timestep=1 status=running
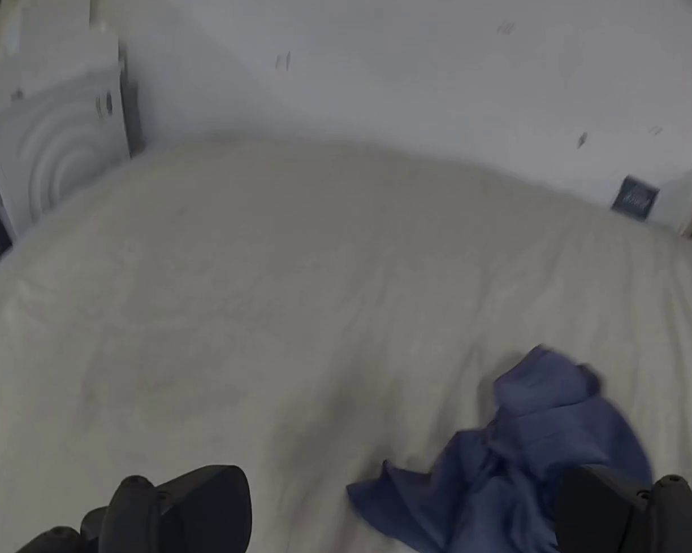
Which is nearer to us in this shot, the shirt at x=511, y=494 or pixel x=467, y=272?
shirt at x=511, y=494
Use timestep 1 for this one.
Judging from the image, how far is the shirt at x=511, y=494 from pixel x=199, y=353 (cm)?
30.1
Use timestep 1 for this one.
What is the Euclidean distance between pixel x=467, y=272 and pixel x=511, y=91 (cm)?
75.8
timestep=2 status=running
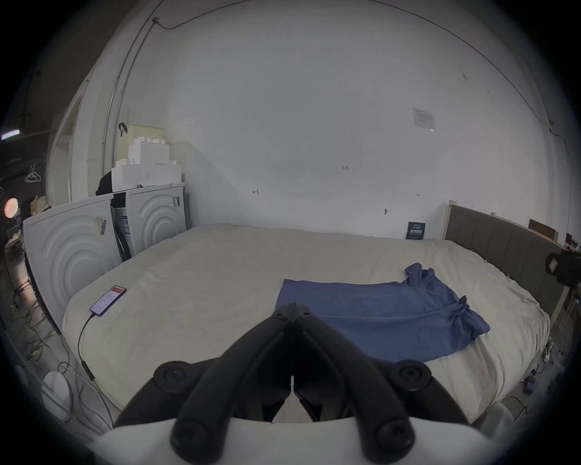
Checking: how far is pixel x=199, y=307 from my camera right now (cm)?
41.9
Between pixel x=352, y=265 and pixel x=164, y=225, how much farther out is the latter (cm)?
30.7
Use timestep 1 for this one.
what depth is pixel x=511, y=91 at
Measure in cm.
80.0
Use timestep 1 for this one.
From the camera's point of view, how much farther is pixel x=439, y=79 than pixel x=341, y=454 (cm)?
61.2
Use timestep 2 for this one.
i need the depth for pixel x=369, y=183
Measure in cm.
112.7
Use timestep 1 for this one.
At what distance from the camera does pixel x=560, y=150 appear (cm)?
85.5
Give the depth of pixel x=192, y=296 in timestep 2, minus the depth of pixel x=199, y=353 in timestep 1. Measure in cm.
15.7
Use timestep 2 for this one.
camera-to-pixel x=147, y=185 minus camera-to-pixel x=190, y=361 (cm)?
58.8
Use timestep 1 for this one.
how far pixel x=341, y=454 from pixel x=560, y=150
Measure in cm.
109.7
